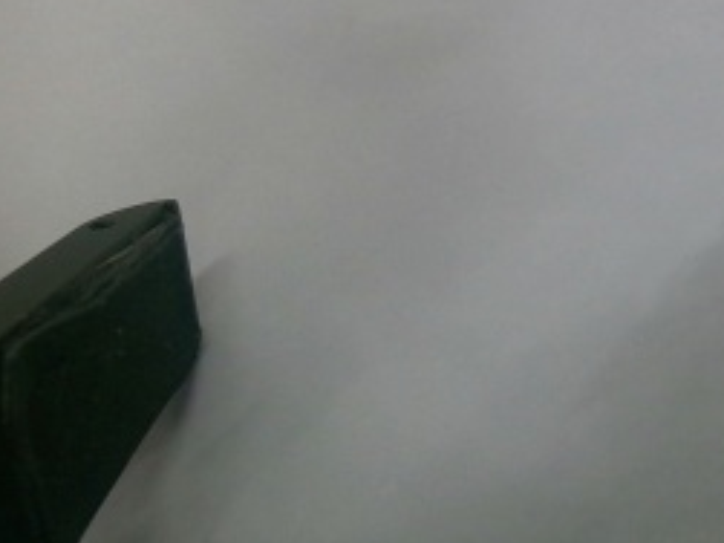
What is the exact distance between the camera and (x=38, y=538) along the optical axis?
64mm

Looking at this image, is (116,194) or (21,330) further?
(116,194)

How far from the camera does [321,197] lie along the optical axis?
10.7 centimetres

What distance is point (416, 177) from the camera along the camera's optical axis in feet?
0.349

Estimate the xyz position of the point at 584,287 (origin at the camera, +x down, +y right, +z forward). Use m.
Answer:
(0.003, 0.036, 0.096)

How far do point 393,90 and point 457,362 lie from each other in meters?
0.051

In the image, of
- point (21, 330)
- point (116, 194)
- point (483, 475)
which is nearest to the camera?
point (21, 330)

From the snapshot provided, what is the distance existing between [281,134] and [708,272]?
7.6 centimetres

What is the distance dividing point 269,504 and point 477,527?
0.095 feet

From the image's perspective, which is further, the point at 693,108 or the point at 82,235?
the point at 693,108

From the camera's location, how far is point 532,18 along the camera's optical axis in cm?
11.6

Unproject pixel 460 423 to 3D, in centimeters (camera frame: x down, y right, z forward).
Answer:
(2.2, 1.5, 9.2)

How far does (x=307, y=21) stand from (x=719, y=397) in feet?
0.321

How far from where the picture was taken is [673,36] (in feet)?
0.367

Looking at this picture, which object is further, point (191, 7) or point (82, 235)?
point (191, 7)

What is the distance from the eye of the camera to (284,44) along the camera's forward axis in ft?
0.389

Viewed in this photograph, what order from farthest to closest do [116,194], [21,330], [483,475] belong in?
[116,194], [483,475], [21,330]

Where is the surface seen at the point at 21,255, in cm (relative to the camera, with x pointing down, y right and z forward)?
(-0.3, -5.3, 10.8)

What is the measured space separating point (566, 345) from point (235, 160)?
0.063 metres

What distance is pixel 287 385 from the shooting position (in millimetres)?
97

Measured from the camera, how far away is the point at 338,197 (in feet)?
0.349

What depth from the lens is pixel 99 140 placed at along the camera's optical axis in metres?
0.115
